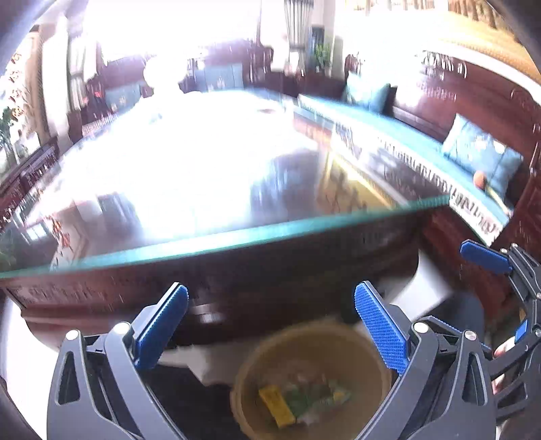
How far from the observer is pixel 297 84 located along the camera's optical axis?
1550mm

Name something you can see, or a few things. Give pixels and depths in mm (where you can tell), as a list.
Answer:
- round tan plastic bin (314, 382): 439 mm
- glass-topped dark wooden table (236, 234)

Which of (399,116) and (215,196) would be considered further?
(399,116)

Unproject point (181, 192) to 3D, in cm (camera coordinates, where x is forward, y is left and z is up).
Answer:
(23.8, 11.1, 4.2)

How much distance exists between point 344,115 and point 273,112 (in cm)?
68.8

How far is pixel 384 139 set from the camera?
83.0 centimetres

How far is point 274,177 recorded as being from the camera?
26.9cm

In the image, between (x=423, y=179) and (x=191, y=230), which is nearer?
(x=191, y=230)

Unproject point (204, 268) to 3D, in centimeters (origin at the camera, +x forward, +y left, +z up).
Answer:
(23.1, 7.8, -4.9)

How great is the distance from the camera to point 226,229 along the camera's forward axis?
7.64 inches

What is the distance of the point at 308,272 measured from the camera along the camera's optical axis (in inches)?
11.82

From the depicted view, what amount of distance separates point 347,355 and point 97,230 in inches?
20.22

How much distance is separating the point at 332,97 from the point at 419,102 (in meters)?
0.835

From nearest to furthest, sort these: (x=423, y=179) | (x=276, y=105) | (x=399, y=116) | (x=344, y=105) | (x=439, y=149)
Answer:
1. (x=423, y=179)
2. (x=276, y=105)
3. (x=439, y=149)
4. (x=399, y=116)
5. (x=344, y=105)

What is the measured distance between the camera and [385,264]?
0.362 m

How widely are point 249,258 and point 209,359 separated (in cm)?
46.9

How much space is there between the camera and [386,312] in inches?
3.08

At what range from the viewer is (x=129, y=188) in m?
0.245
